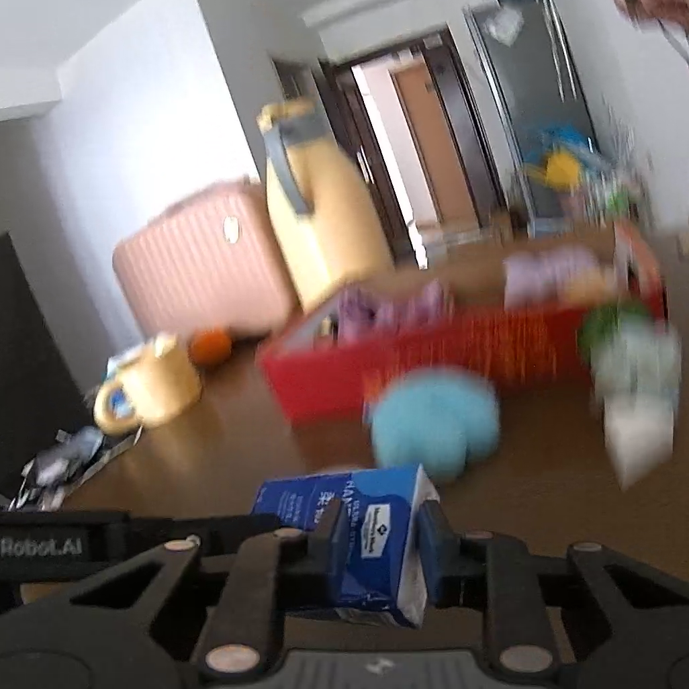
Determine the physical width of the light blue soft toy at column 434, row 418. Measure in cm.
8.2 cm
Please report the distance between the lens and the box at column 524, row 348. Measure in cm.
33.4 cm
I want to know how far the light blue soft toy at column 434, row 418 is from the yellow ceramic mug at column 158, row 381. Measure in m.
0.389 m
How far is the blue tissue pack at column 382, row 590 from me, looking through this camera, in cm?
12.0 cm
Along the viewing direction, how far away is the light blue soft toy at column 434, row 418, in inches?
12.1 in
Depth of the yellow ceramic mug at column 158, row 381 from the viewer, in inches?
21.8 in
